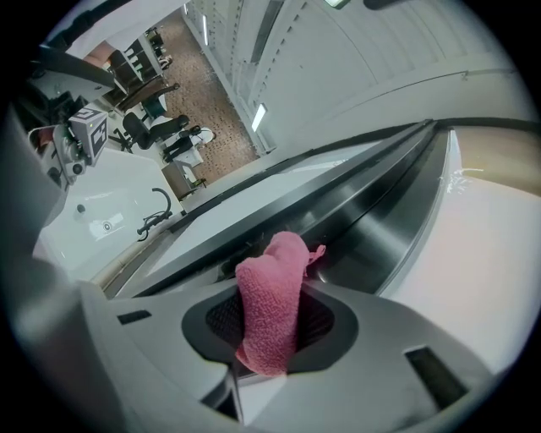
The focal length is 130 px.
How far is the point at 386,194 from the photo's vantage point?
160 millimetres

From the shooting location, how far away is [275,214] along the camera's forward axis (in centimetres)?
16.7

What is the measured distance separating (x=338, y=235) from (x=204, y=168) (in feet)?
12.573

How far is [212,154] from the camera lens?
3.192 metres

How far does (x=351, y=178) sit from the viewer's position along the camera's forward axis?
0.607 ft

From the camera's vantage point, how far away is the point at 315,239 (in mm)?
141

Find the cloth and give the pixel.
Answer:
(274, 271)

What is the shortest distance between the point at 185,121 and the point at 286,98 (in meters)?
1.679

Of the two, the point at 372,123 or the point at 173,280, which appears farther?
the point at 372,123

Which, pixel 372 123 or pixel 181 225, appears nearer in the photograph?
pixel 372 123

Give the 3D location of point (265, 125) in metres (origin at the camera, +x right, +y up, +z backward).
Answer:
(-0.172, 2.267, -2.978)

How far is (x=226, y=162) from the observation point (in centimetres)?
335.1

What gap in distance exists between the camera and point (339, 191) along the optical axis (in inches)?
6.66

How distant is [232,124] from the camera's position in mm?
3156

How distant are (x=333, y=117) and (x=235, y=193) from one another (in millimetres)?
1573

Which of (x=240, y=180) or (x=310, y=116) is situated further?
(x=240, y=180)

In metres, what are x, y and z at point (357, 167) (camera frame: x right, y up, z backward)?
(0.149, 0.077, -0.193)

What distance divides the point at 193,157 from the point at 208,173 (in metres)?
0.582
